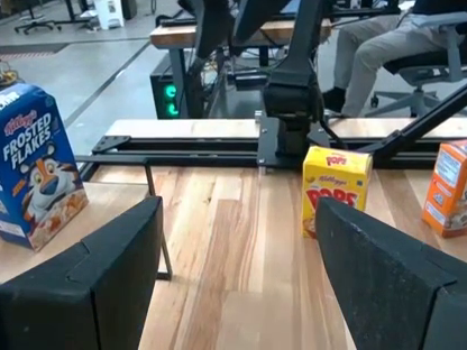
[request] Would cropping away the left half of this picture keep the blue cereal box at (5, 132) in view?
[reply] No
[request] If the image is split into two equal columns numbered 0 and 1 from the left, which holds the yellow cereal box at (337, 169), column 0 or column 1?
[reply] Column 1
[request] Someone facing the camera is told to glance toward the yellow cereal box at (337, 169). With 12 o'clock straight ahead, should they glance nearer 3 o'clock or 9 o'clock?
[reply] 9 o'clock
